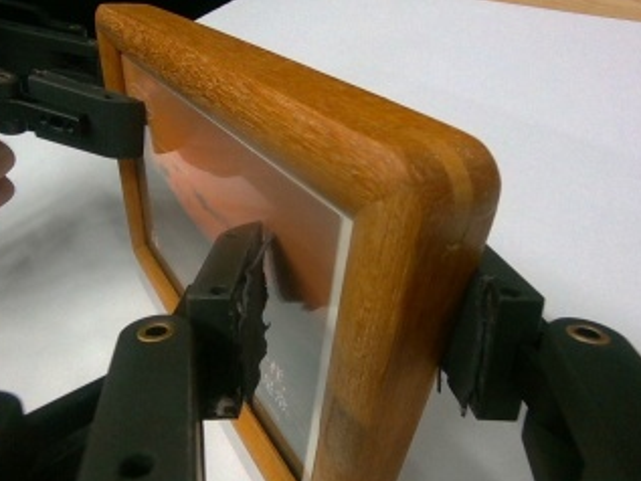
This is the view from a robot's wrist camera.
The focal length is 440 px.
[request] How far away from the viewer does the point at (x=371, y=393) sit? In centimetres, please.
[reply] Somewhere near 7.5 centimetres.
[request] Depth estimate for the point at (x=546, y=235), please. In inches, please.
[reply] Maybe 7.4 inches.
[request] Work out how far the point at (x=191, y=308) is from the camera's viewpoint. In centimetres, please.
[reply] It's about 7.1 centimetres away.
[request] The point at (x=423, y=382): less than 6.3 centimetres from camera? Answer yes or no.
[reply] No
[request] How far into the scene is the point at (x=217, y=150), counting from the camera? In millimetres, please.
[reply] Close to 102 millimetres.
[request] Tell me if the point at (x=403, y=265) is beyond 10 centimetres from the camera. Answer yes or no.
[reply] No
